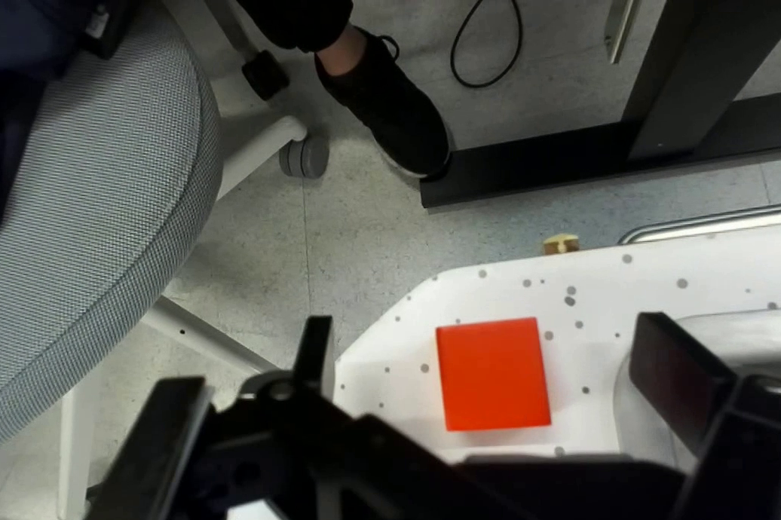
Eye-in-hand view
Before I do anything, I need to know how wide the orange block is. Measure in centimetres. A rough figure will do. Number only.
3
What's the spatial distance between the orange block at (493, 374) and the chair at (99, 226) (centimetres)? A rough figure will do. Number only.
30
Work out how far the chair is from the camera's viewpoint. Measure in centimetres. A rough figure will do. Number only.
36
